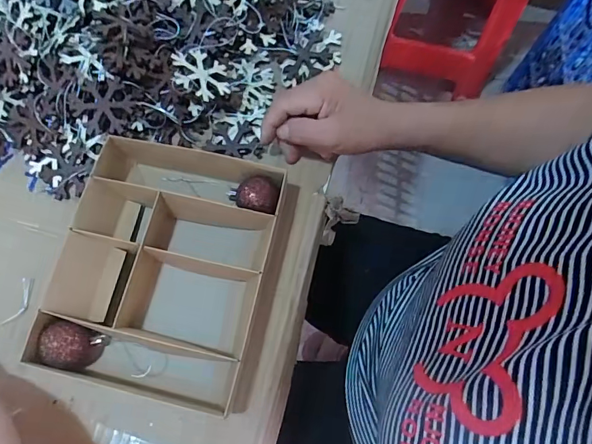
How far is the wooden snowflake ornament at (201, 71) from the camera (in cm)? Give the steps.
Endpoints: (170, 56), (231, 92)
Actual size ≈ 6.4 cm
Size in pixels = sqrt((231 - 170)^2 + (92 - 56)^2) = 71 px
Focal length ≈ 420 px
Depth = focal length * actual size / size in pixels = 420 * 6.4 / 71 = 37.9 cm
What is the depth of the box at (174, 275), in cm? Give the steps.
Endpoints: (196, 150), (133, 389)
Actual size ≈ 20.9 cm
Size in pixels = sqrt((196 - 133)^2 + (389 - 150)^2) = 247 px
Depth = focal length * actual size / size in pixels = 420 * 20.9 / 247 = 35.5 cm
